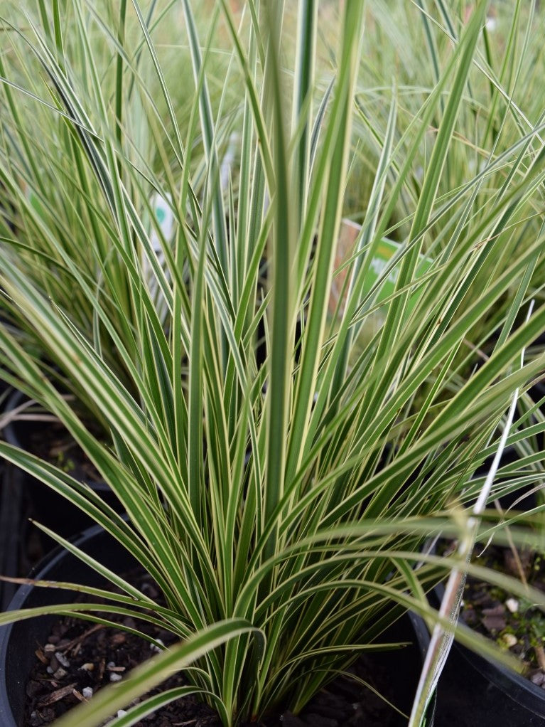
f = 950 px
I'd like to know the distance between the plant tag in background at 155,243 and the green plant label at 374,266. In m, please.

Straight line: 0.213m.

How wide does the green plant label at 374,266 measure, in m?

I'd put it at 0.073m.

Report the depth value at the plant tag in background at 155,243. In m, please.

That's 0.856m.

